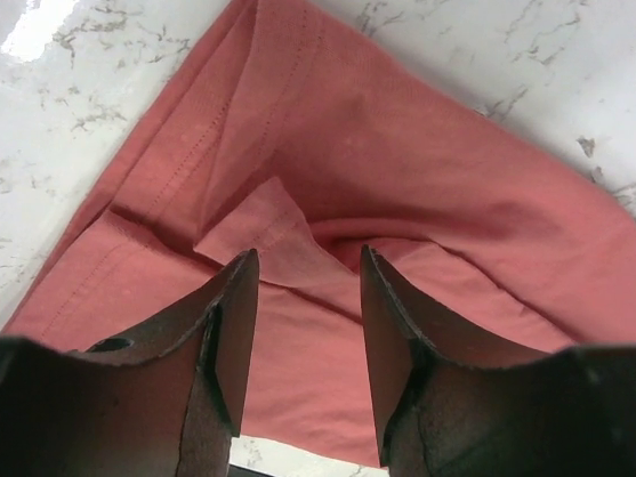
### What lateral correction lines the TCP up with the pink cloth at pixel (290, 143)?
Left: 0.6 centimeters.

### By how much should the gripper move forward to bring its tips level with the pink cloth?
~4.9 centimeters.

